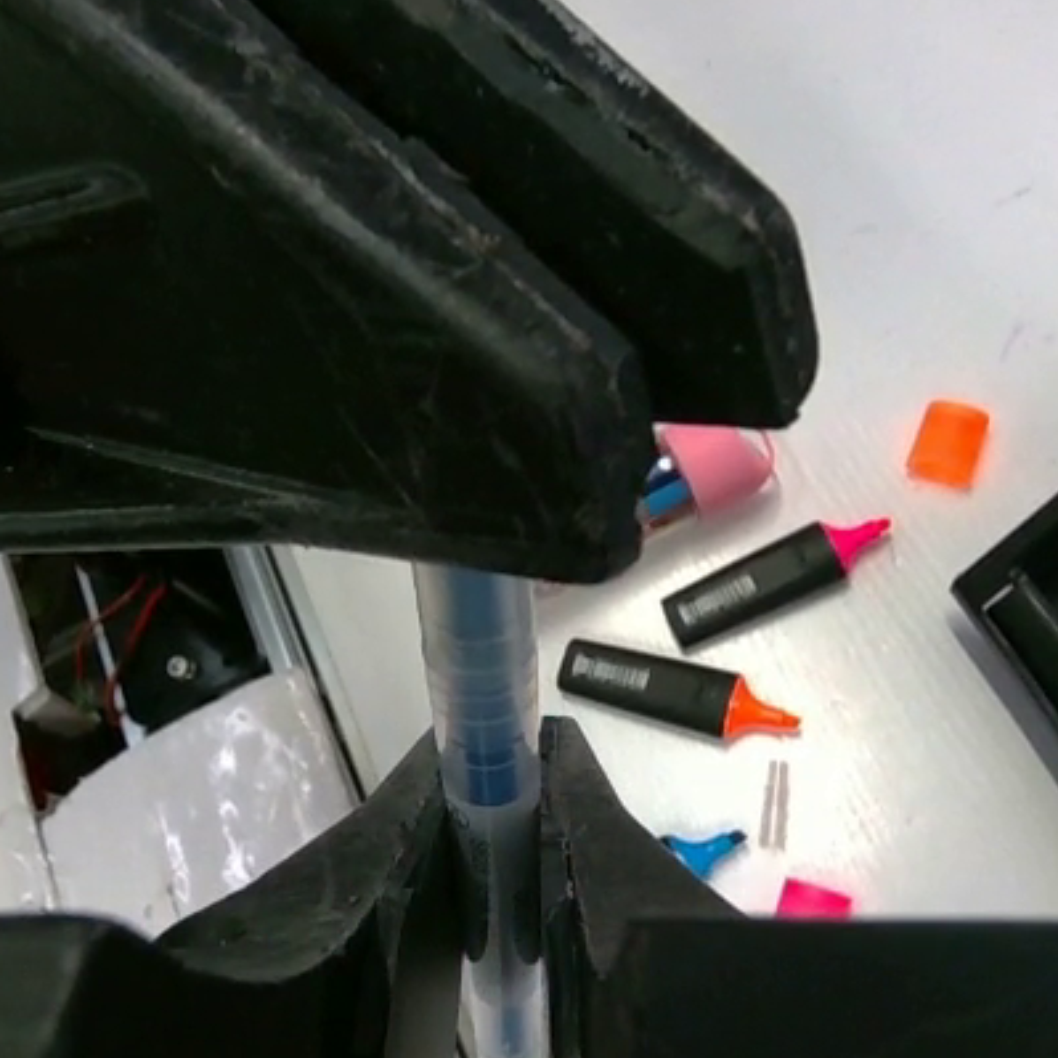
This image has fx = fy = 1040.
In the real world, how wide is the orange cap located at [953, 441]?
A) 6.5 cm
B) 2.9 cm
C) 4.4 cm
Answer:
B)
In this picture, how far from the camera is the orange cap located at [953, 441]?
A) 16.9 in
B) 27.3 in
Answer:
A)
